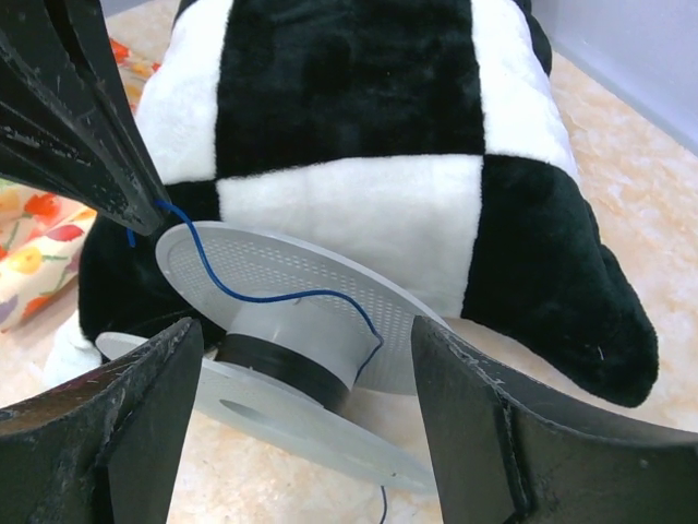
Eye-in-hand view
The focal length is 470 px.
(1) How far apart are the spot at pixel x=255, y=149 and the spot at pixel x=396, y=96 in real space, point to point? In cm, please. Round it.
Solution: 9
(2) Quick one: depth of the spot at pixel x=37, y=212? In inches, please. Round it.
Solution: 16
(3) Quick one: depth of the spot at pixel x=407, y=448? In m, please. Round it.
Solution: 0.35
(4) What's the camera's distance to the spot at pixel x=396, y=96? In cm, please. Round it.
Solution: 28
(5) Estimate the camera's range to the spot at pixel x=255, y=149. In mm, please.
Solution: 281
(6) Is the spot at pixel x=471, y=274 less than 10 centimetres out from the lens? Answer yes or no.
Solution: no
